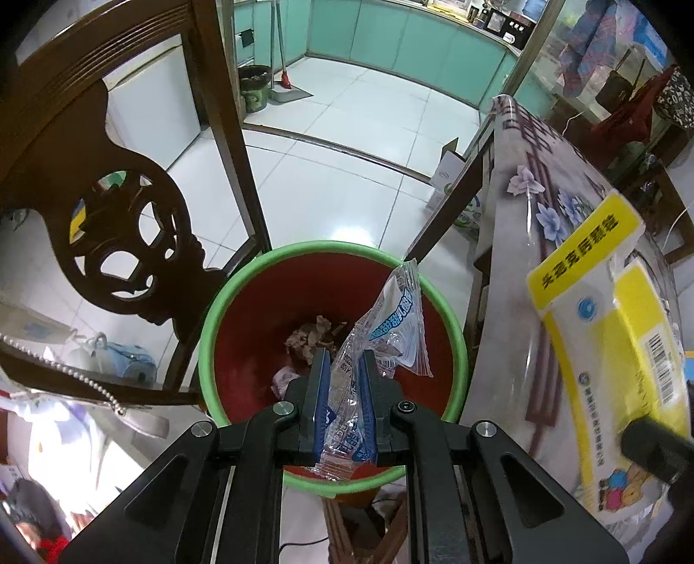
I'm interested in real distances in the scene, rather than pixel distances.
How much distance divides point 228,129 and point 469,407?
0.381 metres

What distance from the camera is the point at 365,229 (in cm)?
109.2

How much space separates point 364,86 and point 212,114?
1950 mm

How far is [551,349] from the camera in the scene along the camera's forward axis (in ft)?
0.559

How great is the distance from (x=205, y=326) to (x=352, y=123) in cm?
156.3

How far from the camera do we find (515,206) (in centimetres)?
24.8

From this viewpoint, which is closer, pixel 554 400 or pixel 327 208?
pixel 554 400

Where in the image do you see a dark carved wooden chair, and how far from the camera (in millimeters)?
(130, 226), 209 millimeters

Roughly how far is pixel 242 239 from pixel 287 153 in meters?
0.542

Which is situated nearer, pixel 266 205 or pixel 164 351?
pixel 164 351

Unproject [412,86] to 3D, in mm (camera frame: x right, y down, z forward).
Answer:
(613, -1721, 1782)

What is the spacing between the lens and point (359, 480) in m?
0.186

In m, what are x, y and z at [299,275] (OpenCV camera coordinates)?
(-0.048, -0.010, 0.299)

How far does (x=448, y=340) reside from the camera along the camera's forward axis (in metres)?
0.241

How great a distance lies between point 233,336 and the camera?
10.15 inches

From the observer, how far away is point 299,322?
42.6 centimetres

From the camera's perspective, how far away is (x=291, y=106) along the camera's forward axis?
4.618 feet

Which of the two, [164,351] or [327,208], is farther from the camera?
[327,208]
